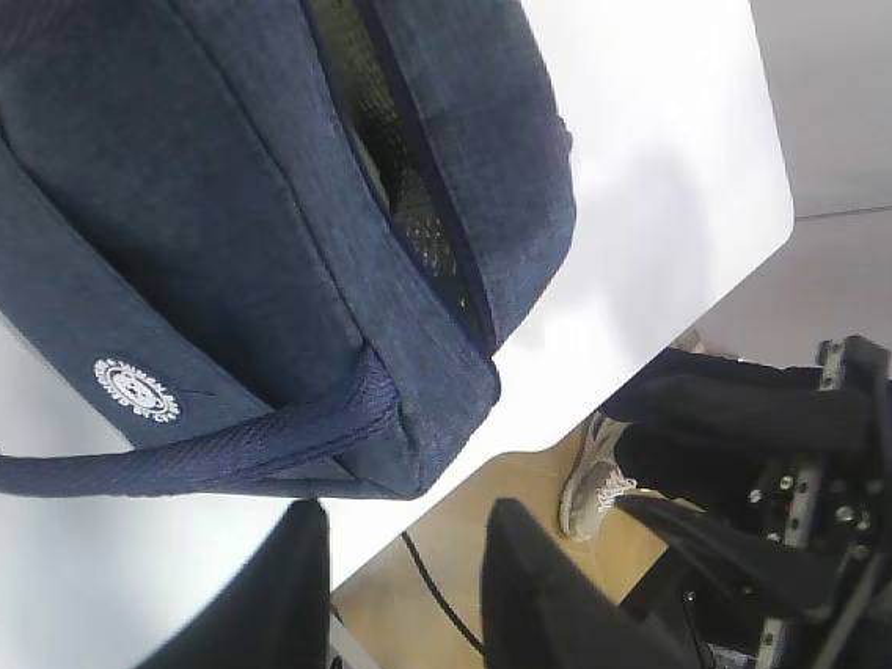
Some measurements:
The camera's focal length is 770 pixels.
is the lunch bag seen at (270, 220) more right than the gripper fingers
No
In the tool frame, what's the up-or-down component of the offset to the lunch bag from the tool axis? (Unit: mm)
43 millimetres up.
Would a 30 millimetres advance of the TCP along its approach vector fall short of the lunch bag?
Yes
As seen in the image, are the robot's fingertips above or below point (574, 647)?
Above.
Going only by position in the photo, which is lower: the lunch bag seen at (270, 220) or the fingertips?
The fingertips.
